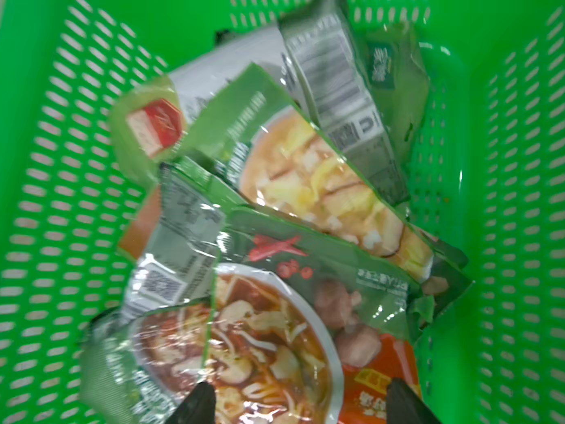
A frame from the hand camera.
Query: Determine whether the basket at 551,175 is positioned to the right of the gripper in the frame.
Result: yes
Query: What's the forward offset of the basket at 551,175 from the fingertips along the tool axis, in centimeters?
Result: roughly 5.2 cm
